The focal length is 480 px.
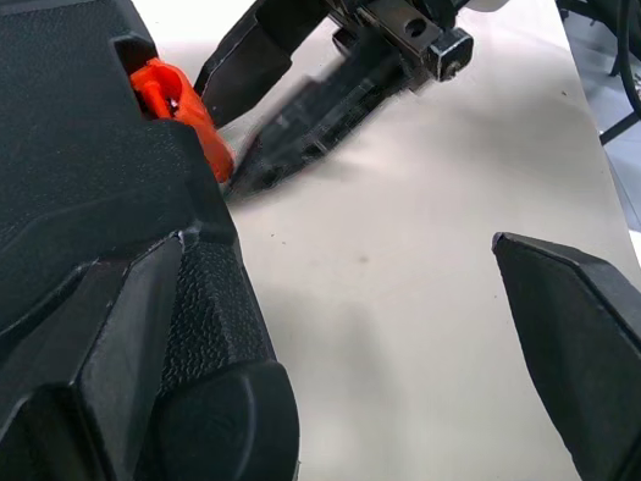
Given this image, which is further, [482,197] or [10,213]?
[482,197]

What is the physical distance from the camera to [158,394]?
8.3cm

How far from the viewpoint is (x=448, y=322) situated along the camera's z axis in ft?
0.51

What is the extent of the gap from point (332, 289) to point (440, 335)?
3.6 centimetres

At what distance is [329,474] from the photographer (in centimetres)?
12.5

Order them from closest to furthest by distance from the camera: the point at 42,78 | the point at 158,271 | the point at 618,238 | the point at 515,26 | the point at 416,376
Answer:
the point at 158,271 < the point at 42,78 < the point at 416,376 < the point at 618,238 < the point at 515,26

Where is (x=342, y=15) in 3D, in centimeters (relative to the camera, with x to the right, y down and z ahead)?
(0.7, -6.9, 14.6)

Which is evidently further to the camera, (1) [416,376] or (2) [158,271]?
(1) [416,376]

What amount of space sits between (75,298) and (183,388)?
2.5 centimetres

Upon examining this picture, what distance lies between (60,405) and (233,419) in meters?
0.03

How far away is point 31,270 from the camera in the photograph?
87 millimetres

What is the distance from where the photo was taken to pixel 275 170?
150 millimetres

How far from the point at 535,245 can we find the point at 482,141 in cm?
12.9

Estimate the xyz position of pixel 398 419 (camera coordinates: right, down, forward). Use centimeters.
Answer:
(2.1, 4.9, 13.5)

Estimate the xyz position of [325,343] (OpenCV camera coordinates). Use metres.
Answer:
(0.001, 0.031, 0.145)

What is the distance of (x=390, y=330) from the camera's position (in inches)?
5.95

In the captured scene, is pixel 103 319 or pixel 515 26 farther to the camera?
pixel 515 26

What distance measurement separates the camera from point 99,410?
0.201ft

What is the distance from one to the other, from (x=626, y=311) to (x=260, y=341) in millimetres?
62

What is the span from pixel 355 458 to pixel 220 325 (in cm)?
6.3

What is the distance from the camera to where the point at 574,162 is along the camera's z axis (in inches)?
8.14

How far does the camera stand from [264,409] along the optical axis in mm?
84

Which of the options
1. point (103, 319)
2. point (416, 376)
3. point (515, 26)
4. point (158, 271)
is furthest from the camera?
point (515, 26)
